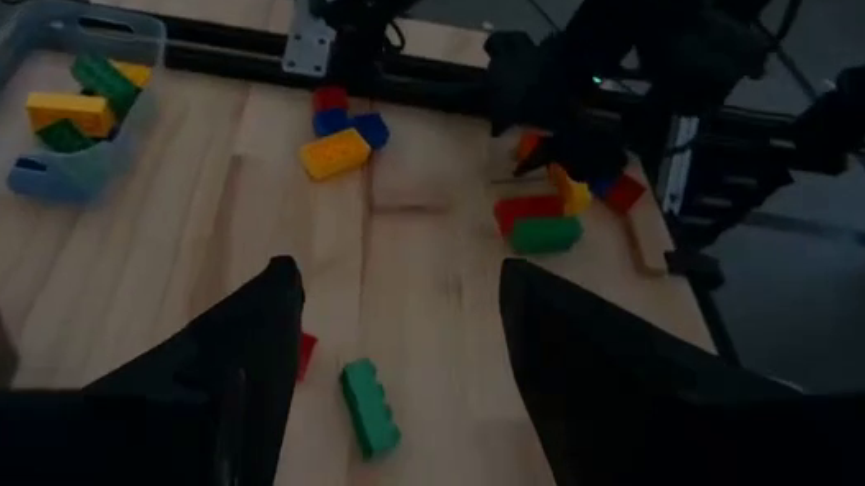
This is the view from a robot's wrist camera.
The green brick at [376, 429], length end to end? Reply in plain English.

The true length of the green brick at [376, 429], not its pixel size, is 64 millimeters.

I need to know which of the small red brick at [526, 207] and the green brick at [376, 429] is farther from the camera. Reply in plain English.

Of the small red brick at [526, 207] and the green brick at [376, 429], the one with the larger depth is the small red brick.

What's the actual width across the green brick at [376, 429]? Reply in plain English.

The width of the green brick at [376, 429] is 28 millimeters.

